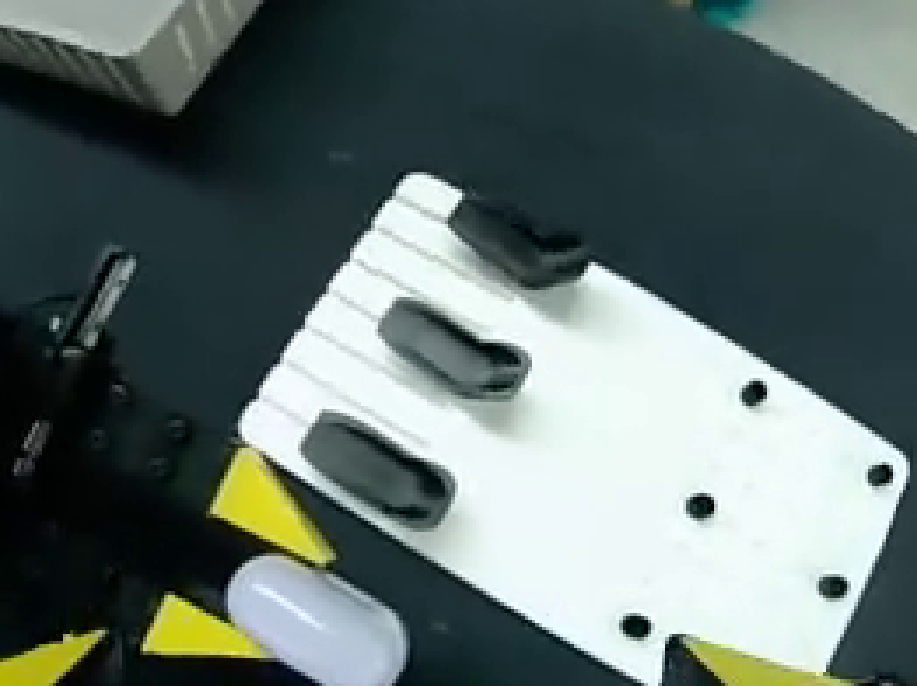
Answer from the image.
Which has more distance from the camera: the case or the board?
The board is deeper.
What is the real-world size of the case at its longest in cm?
I'd say 5.0 centimeters.
